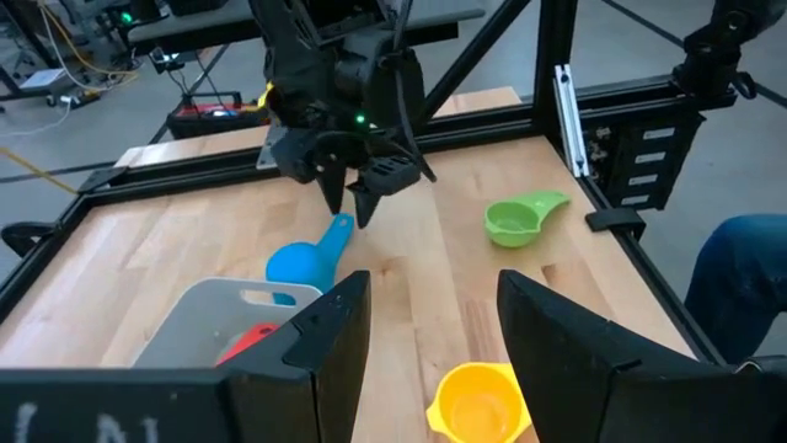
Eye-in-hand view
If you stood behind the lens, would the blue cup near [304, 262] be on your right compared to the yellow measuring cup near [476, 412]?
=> no
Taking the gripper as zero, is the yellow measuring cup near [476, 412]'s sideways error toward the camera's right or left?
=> right
